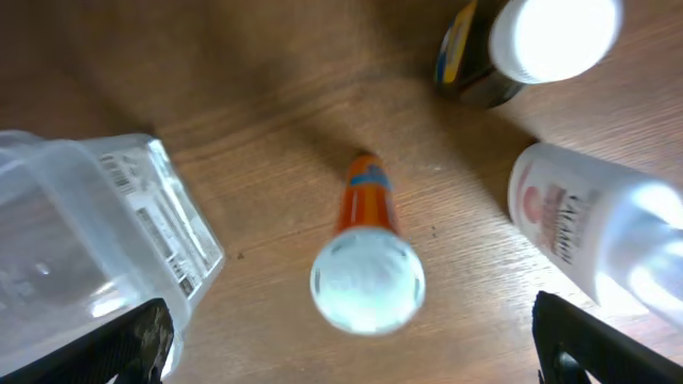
To reach the white cap at (550, 38), which vertical direction in the picture must the white bottle at (583, 230) travel?
A) up
B) down
A

Along the horizontal axis, does the gripper sit right of the white cap at (550, 38)?
A) No
B) Yes
A

Is moving the gripper left a move away from the white bottle at (583, 230)?
A) Yes
B) No
A

